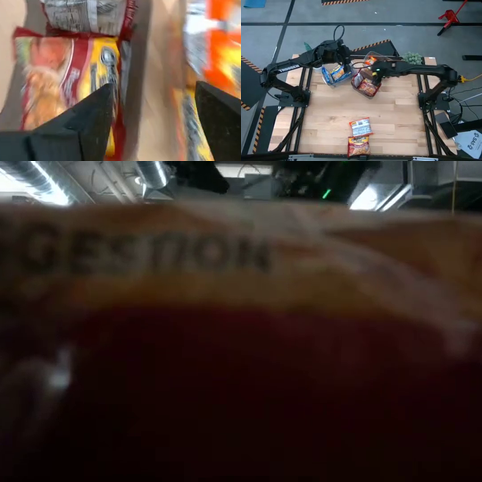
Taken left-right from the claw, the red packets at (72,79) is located seven centimetres left.
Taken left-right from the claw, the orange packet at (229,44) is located eight centimetres right.
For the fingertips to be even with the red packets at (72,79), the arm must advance eight centimetres.
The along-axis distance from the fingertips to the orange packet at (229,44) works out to eight centimetres.
